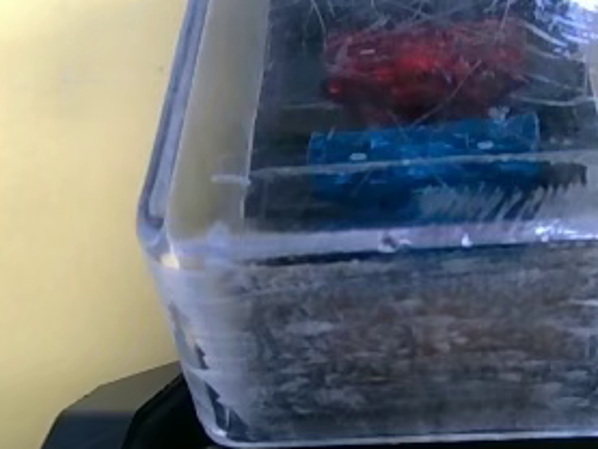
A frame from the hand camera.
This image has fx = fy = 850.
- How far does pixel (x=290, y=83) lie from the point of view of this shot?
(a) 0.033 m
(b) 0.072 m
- b
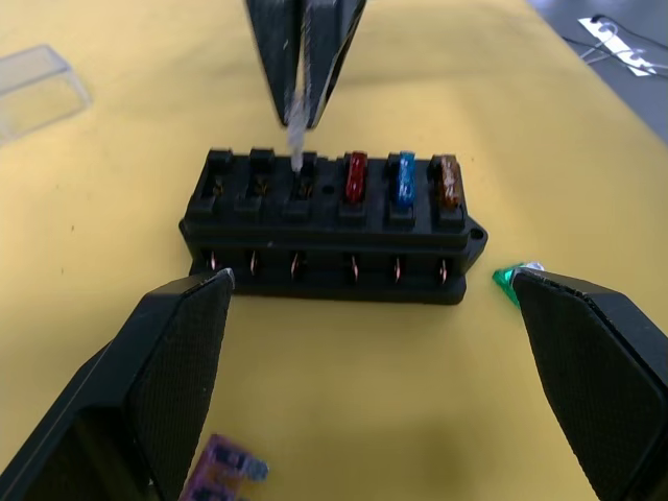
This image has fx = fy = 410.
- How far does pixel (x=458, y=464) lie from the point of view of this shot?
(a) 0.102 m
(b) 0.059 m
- a
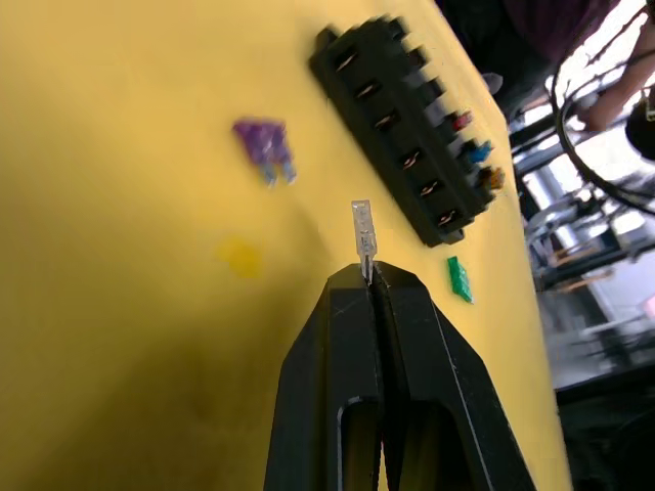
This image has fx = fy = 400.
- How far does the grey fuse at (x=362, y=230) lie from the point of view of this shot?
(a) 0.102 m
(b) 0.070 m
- a
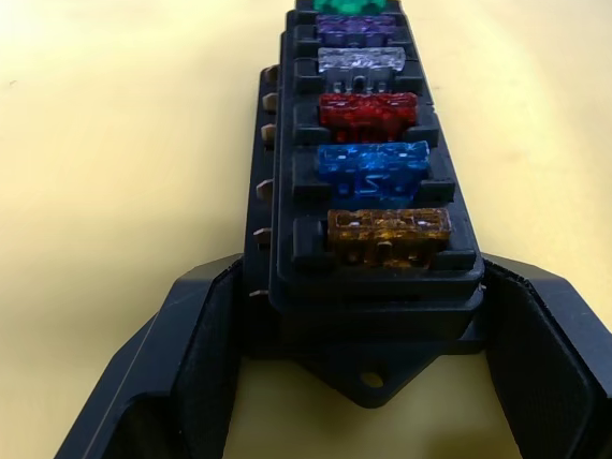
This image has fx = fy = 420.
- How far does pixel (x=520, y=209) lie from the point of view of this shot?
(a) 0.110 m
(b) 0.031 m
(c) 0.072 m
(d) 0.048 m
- a
